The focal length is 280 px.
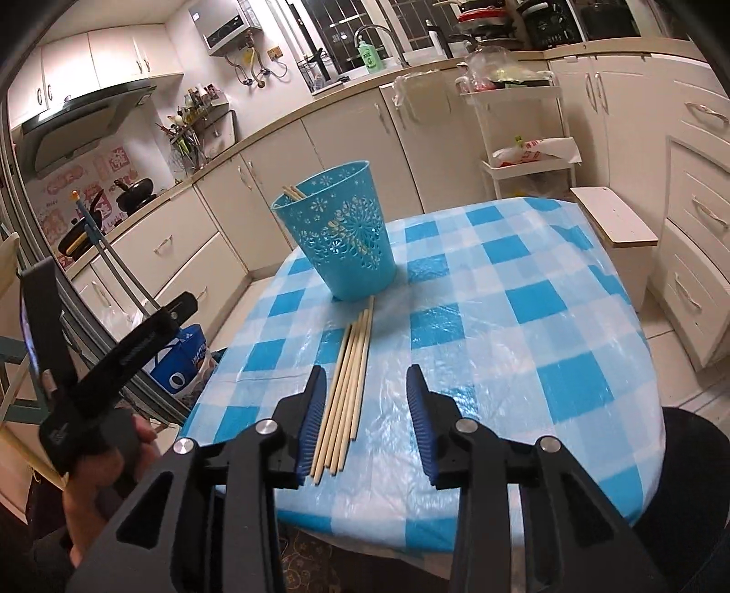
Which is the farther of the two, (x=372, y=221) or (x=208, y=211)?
(x=208, y=211)

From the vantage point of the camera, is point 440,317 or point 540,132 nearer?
point 440,317

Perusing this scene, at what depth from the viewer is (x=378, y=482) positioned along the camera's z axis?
18.6 centimetres

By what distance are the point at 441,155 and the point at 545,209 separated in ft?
2.70

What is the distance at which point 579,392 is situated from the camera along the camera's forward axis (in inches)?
6.64

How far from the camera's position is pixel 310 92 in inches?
53.30

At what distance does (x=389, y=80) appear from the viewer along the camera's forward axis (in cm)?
86.8

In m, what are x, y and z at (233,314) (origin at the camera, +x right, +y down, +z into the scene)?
(-0.768, 0.049, 1.486)

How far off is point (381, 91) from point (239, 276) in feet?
4.25

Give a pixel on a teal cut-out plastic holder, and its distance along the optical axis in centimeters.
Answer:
(340, 232), 31.4 centimeters

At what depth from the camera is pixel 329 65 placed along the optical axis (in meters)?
1.30

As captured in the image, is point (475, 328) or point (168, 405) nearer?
point (475, 328)

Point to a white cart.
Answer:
(525,136)

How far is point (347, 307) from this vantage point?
38.1cm

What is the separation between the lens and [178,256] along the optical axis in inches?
46.35

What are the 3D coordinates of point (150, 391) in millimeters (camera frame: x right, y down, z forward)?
(-541, 215, 519)

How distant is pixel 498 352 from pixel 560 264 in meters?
0.16

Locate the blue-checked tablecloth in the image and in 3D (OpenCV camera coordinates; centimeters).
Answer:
(516,319), at (15.2, 1.4, 25.8)

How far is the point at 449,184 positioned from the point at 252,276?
1.29 m

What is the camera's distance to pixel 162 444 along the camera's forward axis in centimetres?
40.7
